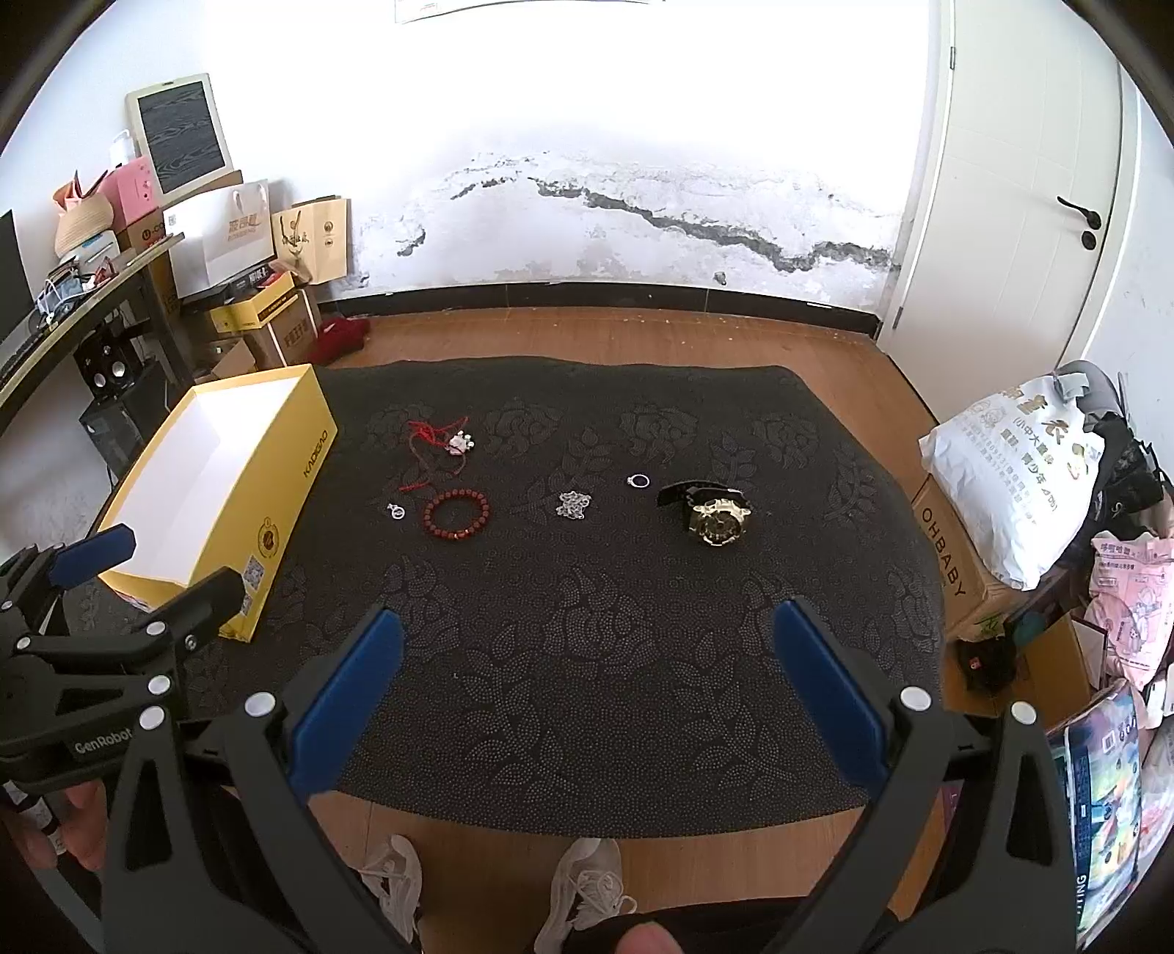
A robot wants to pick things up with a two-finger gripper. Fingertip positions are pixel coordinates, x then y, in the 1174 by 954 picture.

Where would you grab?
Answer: [[685, 479], [738, 544]]

